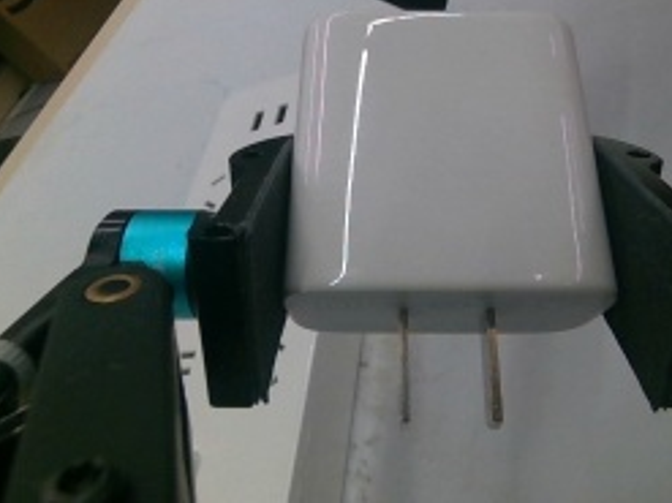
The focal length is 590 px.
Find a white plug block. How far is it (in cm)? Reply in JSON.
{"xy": [447, 227], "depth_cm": 8.9}
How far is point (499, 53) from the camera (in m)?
0.105
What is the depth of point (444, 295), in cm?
8.7
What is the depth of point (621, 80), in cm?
24.5
